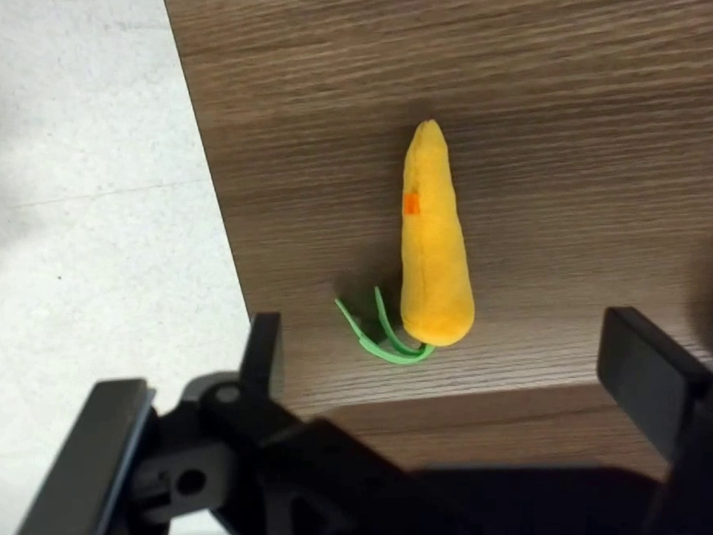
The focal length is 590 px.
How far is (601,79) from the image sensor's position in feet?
0.91

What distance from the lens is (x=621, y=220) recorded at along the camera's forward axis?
0.31m

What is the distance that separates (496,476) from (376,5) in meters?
0.23

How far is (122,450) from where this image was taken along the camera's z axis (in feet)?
0.31

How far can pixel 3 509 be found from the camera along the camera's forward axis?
1.51 metres

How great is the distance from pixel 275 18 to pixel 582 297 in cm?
22.1

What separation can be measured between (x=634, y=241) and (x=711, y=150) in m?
0.06

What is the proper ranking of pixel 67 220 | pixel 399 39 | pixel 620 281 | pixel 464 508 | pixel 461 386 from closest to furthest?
pixel 464 508, pixel 399 39, pixel 620 281, pixel 461 386, pixel 67 220

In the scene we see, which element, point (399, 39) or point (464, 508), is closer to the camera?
point (464, 508)

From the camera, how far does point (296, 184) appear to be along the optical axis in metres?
0.31

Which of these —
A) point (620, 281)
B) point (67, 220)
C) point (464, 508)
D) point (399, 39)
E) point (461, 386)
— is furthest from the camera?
point (67, 220)

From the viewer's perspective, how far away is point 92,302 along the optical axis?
1205mm

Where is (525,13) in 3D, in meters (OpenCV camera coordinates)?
(0.075, -0.114, 0.264)

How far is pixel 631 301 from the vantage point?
334 mm

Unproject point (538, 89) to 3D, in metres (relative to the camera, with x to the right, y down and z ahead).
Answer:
(0.086, -0.084, 0.280)

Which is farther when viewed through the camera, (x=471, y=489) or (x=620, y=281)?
(x=620, y=281)

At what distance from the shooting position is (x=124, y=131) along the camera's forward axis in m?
1.03

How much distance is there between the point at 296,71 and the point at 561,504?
241mm

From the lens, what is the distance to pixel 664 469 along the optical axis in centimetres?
39.2

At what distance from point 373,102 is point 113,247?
3.224ft

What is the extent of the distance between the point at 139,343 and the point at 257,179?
1.04 meters

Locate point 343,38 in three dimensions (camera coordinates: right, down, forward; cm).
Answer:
(-0.6, -10.7, 27.4)

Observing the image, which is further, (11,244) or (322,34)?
(11,244)
